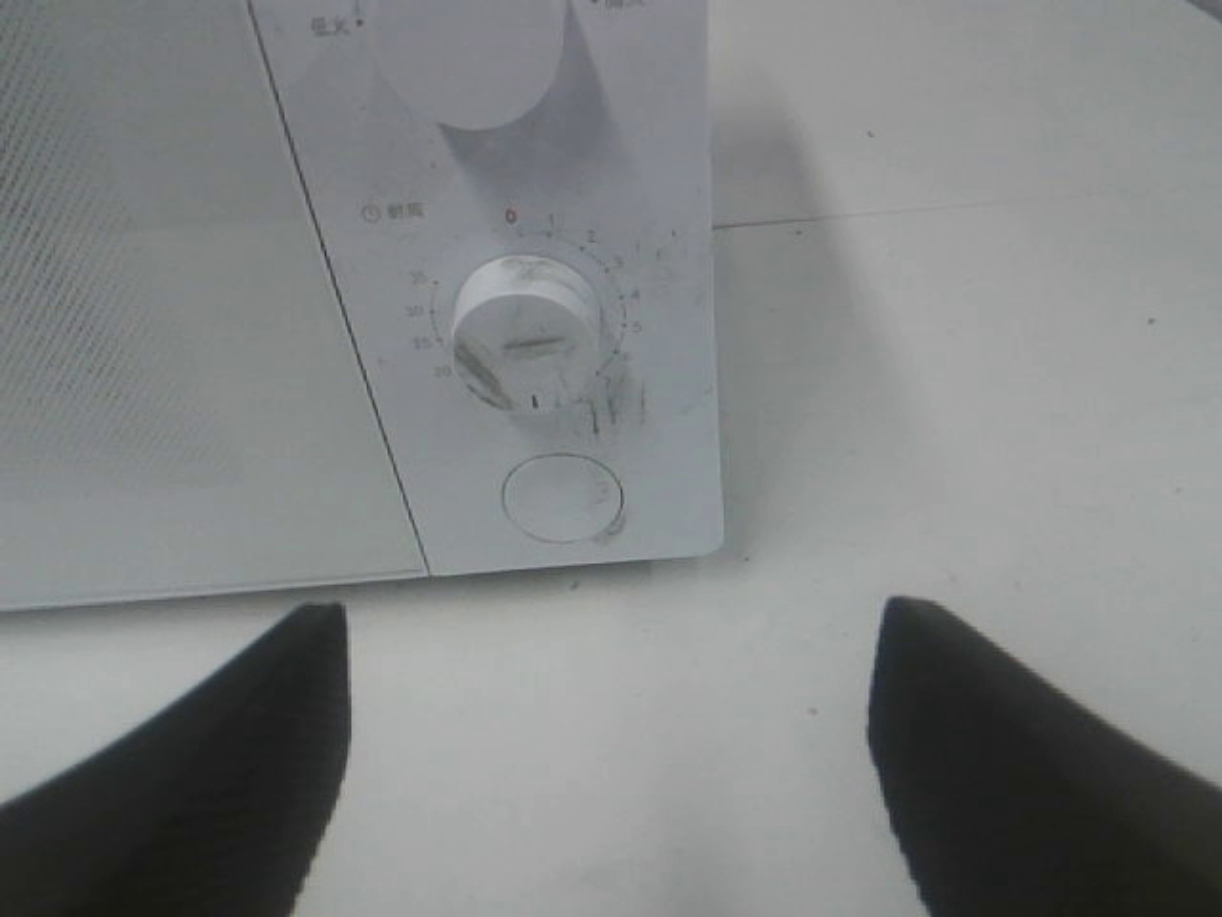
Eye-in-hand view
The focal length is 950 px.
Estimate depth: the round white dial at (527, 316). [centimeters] The depth is 22.3 cm.
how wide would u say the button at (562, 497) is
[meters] Maybe 0.035 m.
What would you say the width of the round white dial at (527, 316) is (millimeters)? It measures about 35 mm.
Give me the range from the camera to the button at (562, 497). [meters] 0.280 m.
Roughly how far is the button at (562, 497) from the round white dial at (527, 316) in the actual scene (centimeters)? It comes to 7.4 cm.
